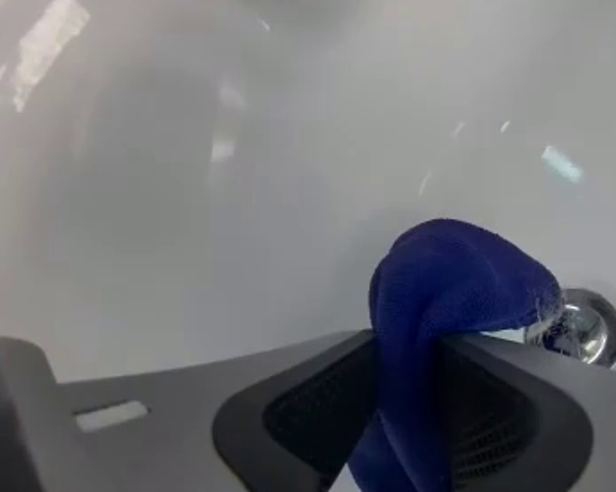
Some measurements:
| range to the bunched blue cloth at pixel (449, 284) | 95 millimetres |
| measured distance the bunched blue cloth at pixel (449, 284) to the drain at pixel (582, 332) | 120 millimetres |
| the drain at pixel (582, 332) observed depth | 109 millimetres |
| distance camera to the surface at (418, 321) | 98 millimetres |
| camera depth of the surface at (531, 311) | 85 millimetres |
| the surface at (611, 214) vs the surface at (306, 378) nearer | The surface at (306, 378) |
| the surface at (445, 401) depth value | 87 millimetres |
